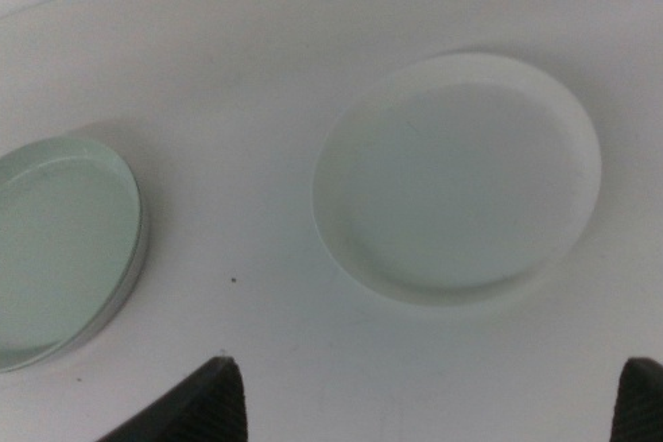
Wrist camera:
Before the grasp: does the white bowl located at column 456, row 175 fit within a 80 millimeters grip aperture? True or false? false
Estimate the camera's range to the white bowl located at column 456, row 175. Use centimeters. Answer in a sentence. The estimated depth of the white bowl located at column 456, row 175 from the camera is 40.5 centimeters.
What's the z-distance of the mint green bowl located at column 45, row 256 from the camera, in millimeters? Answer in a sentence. The mint green bowl located at column 45, row 256 appears at a camera distance of 459 millimeters.
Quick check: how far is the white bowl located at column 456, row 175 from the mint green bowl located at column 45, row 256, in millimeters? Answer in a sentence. The mint green bowl located at column 45, row 256 lies at a distance from the white bowl located at column 456, row 175 of about 312 millimeters.
